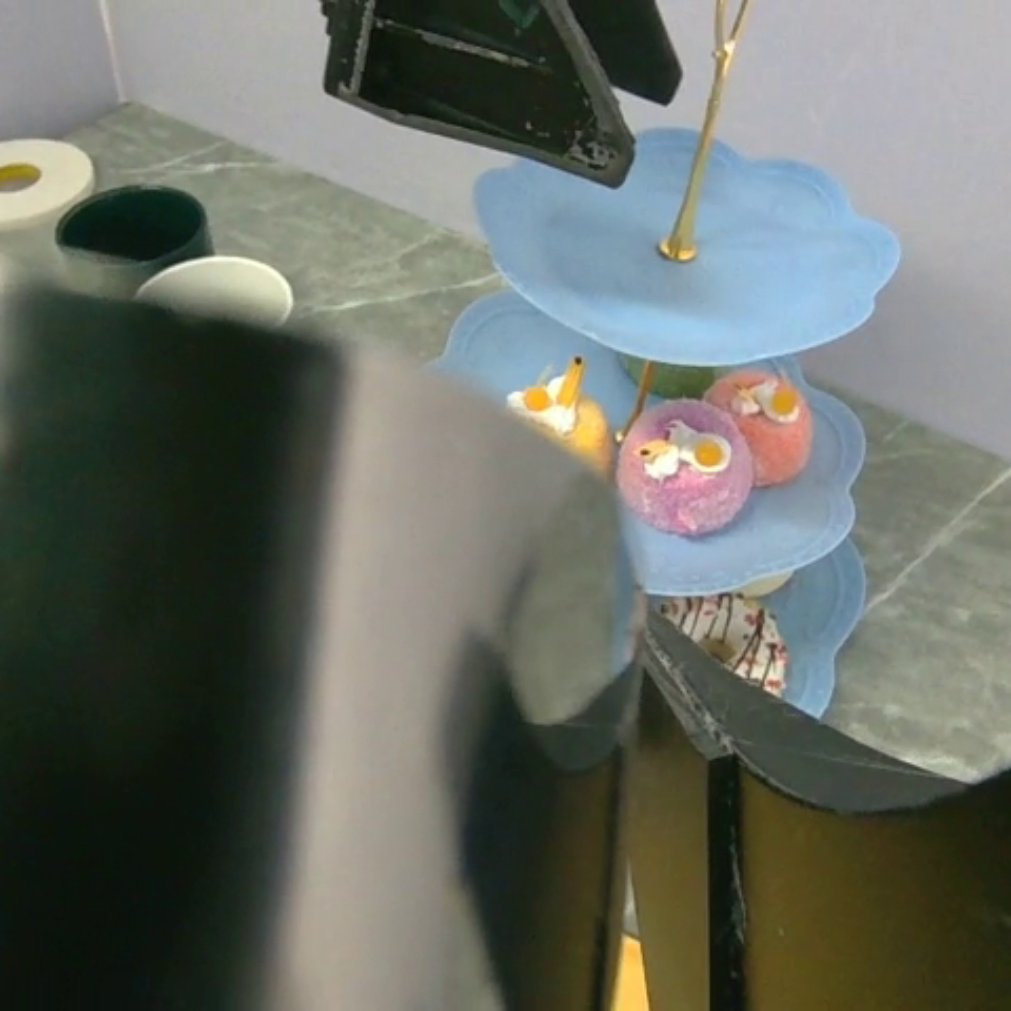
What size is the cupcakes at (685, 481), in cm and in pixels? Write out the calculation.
Real size ≈ 5.6 cm
Endpoints: (685, 401), (685, 536)
Size in the image = 536 - 401 = 135 px
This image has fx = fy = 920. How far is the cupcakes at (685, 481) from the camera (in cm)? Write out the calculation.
Distance from the camera = focal length · real size / size in the image = 920 · 5.6 / 135 = 38.2 cm
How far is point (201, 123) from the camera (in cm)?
80.0
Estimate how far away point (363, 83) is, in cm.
24.9
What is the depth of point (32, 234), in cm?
68.2
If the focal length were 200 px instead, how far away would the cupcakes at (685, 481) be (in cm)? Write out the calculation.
Distance from the camera = focal length · real size / size in the image = 200 · 5.6 / 135 = 8.3 cm
